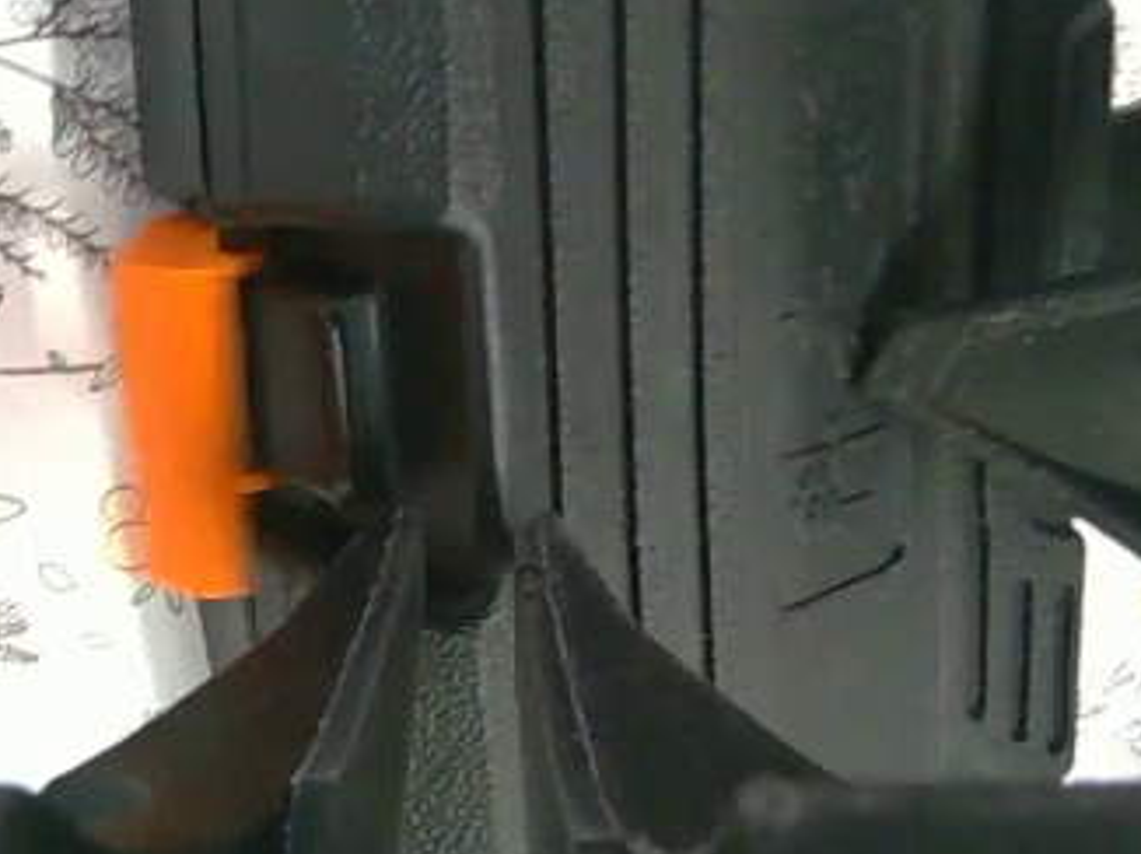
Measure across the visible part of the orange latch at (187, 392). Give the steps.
Actual size ≈ 5.0 cm
Endpoints: (179, 217), (197, 599)
Size in the image = √((197 − 179)² + (599 − 217)²) = 382 px
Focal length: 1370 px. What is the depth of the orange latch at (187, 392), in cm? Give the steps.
Distance = focal length × actual size ÷ size in the image = 1370 × 5.0 ÷ 382 = 17.9 cm
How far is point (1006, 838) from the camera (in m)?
0.034
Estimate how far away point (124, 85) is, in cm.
18.5
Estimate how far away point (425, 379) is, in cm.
15.2
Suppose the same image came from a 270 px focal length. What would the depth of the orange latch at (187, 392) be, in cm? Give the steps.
Distance = focal length × actual size ÷ size in the image = 270 × 5.0 ÷ 382 = 3.5 cm
